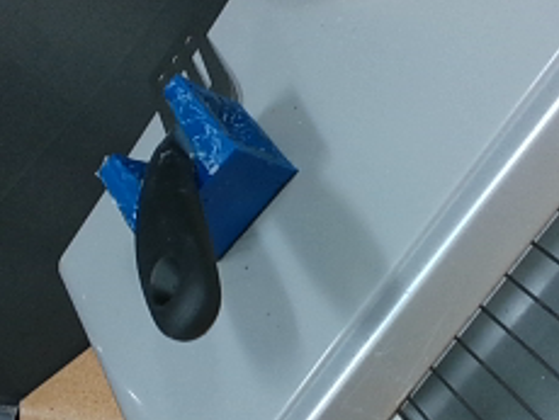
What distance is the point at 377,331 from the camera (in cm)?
22.3

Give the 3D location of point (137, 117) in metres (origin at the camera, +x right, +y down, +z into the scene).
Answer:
(-0.107, -0.070, 0.566)

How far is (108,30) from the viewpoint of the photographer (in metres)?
0.504

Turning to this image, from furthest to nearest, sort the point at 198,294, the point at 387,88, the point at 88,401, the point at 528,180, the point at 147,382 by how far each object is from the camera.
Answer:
the point at 88,401
the point at 147,382
the point at 387,88
the point at 528,180
the point at 198,294

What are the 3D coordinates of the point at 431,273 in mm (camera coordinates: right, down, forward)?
(45, 19, 218)

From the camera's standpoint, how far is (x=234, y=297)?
0.898 ft

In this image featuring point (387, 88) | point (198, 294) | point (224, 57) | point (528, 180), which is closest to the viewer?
point (198, 294)

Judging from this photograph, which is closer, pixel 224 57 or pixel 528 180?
pixel 528 180

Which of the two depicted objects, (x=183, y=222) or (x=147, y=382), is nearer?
(x=183, y=222)

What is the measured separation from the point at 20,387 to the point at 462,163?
719mm

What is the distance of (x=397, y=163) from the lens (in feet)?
0.787

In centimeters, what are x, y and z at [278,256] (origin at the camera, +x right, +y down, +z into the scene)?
(0.0, 1.6, 26.4)

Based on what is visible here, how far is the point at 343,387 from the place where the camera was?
0.747 ft

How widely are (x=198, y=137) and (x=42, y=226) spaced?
1.382ft

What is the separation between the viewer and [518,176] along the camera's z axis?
0.211 metres

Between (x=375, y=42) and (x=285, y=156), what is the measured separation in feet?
0.173

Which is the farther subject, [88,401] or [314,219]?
[88,401]

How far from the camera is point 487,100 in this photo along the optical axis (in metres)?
0.224

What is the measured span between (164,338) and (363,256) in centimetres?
10.1

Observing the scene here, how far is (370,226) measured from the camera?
0.782 ft

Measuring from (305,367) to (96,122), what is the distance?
373 millimetres

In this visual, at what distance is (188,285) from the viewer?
7.50 inches

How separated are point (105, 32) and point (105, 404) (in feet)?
1.287
